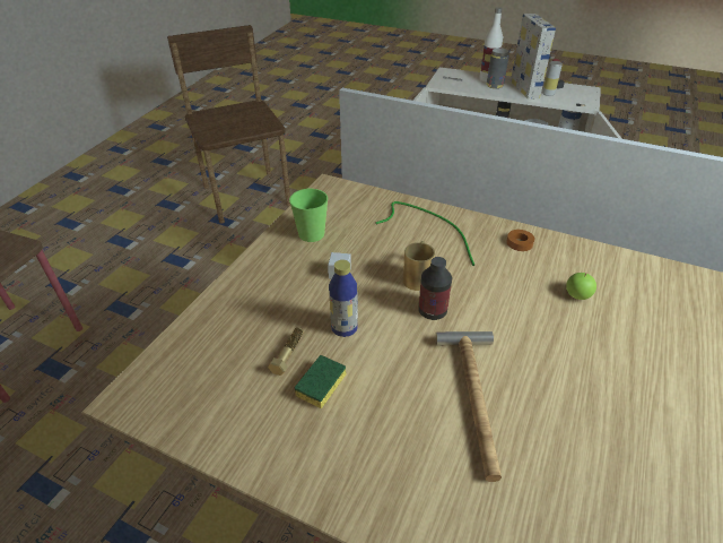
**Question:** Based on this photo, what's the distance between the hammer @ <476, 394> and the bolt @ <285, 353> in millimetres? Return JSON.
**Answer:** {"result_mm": 358}

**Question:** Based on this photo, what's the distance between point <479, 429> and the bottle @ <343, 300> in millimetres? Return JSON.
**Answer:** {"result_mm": 331}

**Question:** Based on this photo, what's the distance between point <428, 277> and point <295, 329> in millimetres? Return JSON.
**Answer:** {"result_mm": 284}

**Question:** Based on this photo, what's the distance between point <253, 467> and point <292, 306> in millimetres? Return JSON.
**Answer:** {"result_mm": 369}

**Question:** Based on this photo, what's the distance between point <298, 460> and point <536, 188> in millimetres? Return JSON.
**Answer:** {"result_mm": 978}

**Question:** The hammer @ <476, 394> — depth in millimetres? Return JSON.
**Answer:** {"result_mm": 915}

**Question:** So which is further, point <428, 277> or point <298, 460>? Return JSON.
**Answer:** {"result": "point <428, 277>"}

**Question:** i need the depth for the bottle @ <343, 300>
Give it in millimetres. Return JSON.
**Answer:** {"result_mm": 983}

